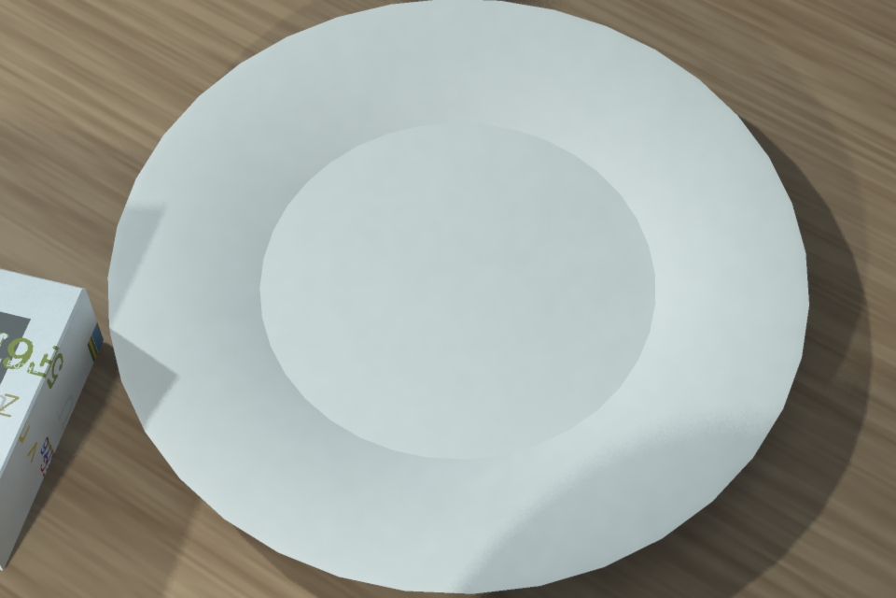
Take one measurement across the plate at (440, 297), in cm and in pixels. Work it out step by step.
True span: about 23.6 cm
Endpoints: (108, 297), (807, 297)
Span in pixels = 807 - 108 = 699 px
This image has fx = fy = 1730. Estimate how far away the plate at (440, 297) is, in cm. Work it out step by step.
Depth = focal length * true span / span in pixels = 1730 * 23.6 / 699 = 58.4 cm
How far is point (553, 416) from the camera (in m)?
0.57
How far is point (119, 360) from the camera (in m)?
0.57
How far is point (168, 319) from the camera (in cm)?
58.2
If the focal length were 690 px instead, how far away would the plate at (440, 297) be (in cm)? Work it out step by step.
Depth = focal length * true span / span in pixels = 690 * 23.6 / 699 = 23.3 cm
